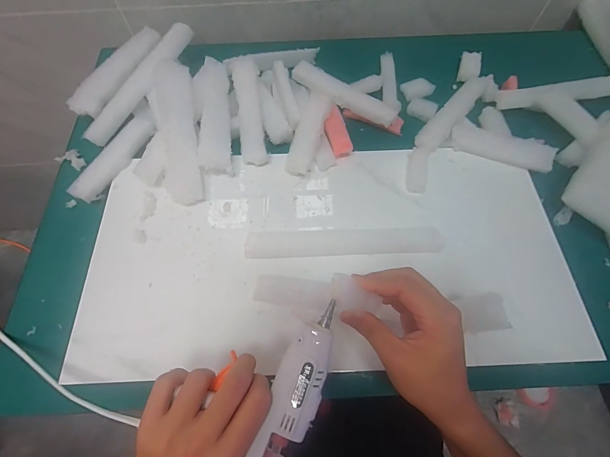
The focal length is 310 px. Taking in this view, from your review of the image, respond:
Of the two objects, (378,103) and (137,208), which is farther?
(378,103)

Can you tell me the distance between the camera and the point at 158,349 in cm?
35.6

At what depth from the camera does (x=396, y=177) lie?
446 millimetres

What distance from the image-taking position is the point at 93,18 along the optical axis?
1.810 ft

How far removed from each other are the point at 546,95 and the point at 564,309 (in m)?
0.340

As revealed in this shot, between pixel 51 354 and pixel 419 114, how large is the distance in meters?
0.593

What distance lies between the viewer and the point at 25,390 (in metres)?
0.361

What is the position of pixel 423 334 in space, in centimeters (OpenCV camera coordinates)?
(9.2, 8.2, 24.0)

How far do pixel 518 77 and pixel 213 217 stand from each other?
53.1 cm

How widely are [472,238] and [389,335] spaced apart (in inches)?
8.66

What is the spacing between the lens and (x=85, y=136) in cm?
47.2

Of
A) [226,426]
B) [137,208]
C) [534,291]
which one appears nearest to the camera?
[226,426]

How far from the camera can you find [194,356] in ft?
1.150

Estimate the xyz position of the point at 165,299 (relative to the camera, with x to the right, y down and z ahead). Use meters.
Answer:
(-0.168, 0.086, 0.373)

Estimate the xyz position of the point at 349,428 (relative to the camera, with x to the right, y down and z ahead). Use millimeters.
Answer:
(62, 281, 434)

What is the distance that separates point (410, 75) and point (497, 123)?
0.180 meters

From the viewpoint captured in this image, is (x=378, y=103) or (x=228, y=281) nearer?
(x=228, y=281)

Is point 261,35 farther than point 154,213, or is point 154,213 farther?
point 261,35

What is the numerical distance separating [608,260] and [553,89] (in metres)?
0.274

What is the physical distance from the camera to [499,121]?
469 mm

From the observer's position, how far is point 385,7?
0.587 m

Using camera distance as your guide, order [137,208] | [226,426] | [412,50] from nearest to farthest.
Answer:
[226,426], [137,208], [412,50]

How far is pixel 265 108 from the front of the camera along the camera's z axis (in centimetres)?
46.2
